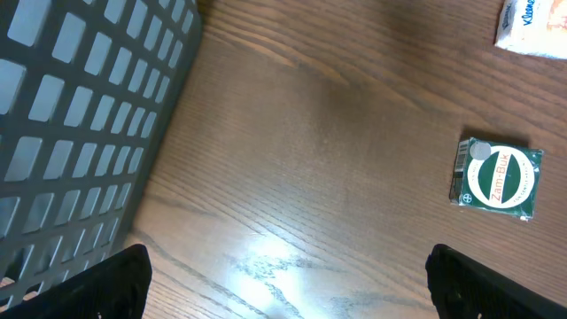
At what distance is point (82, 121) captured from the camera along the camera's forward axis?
7.30 inches

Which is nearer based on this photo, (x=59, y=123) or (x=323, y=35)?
(x=59, y=123)

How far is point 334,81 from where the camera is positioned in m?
0.304

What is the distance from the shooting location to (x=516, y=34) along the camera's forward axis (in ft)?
0.852

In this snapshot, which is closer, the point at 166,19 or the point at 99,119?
the point at 99,119

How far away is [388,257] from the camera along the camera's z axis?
0.288 meters

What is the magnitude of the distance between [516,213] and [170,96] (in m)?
0.346

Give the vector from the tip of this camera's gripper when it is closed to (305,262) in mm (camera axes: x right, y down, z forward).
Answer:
(22, 72, 203)

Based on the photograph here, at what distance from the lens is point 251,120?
313 mm

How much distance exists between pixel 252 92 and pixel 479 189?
24.0 centimetres

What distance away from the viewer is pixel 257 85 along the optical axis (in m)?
0.314

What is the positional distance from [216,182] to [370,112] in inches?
7.10

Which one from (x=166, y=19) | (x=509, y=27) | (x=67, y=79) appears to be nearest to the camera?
(x=67, y=79)

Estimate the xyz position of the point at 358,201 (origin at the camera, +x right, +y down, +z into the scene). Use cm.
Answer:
(7.5, 4.2, 29.4)

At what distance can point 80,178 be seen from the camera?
20.2 cm

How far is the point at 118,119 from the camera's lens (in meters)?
0.221

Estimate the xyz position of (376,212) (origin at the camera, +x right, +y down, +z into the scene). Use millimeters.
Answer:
(93, 53, 292)

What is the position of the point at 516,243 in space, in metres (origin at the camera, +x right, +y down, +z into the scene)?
(0.223, 0.080, 0.274)

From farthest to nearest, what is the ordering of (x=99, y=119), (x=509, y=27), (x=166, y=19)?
(x=509, y=27) > (x=166, y=19) > (x=99, y=119)

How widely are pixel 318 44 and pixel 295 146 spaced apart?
0.112m

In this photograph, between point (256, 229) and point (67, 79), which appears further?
point (256, 229)

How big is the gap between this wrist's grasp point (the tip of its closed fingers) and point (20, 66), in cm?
15.3

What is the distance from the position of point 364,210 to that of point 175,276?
216mm

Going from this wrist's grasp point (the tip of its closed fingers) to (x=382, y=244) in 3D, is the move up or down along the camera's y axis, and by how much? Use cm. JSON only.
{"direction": "down", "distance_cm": 5.1}

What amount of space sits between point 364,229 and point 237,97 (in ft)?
0.634

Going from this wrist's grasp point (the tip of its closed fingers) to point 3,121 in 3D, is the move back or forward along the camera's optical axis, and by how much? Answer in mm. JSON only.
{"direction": "forward", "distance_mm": 41}

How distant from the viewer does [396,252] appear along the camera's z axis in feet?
0.943
